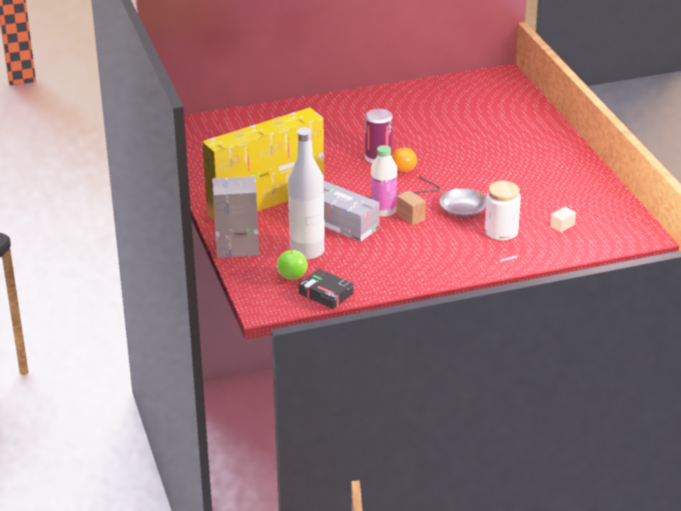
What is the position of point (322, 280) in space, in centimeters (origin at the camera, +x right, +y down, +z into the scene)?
(-3.9, 5.4, 340.2)

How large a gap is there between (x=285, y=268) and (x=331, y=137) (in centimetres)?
64.5

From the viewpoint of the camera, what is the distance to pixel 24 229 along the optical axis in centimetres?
523.2

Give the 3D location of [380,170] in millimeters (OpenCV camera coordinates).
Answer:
(89, -191, 3604)

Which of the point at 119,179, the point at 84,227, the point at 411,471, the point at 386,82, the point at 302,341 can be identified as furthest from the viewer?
the point at 84,227

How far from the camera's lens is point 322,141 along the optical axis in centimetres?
369.7

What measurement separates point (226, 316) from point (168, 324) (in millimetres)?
908

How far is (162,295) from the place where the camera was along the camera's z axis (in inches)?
140.29

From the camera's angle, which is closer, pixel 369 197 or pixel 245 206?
pixel 245 206

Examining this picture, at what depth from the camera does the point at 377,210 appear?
3.59 metres

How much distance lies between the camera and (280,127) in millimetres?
3625

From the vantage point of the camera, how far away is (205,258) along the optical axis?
4.33 m

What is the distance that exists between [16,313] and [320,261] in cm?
129.8

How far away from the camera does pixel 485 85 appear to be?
4196mm

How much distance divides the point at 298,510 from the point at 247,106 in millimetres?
1264

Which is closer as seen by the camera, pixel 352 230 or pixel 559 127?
pixel 352 230

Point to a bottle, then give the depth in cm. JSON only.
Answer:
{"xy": [384, 181], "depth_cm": 361.5}

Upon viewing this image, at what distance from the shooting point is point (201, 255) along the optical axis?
432.1 centimetres
